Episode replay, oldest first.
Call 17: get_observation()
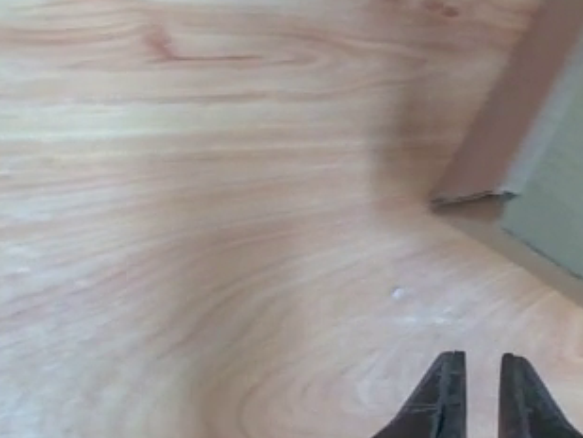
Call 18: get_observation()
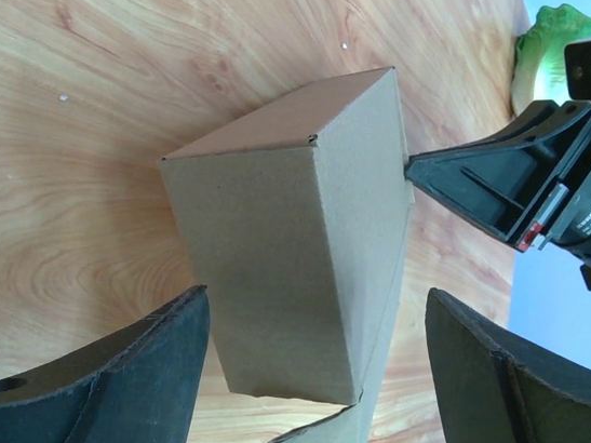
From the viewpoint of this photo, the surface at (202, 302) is 137 mm away.
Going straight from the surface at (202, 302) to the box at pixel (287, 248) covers 29 mm.
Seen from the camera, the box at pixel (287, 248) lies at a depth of 143 mm.
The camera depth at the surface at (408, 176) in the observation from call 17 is 221 mm.
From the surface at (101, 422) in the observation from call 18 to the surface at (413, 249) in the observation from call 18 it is 381 mm.
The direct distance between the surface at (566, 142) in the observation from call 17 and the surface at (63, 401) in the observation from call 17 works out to 147 mm.
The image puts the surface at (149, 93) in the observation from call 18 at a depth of 205 mm.
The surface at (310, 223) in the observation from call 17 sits 217 mm from the camera.
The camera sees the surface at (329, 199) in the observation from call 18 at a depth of 137 mm.
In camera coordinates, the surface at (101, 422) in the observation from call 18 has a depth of 76 mm.
